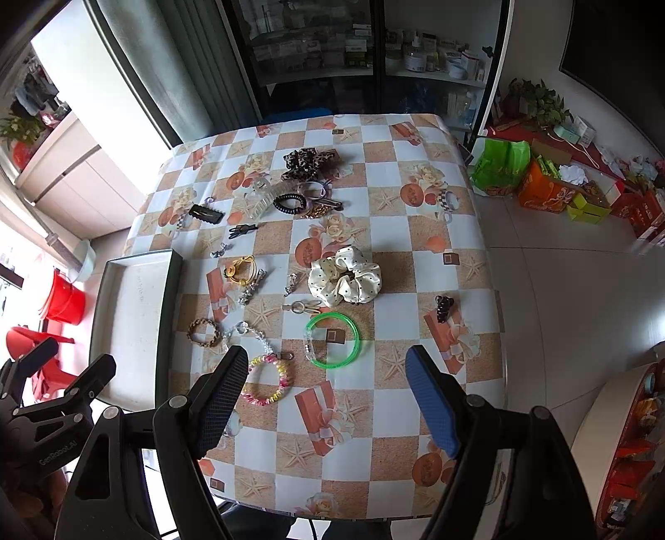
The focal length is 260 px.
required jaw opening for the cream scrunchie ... 95 millimetres
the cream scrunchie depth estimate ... 339 millimetres
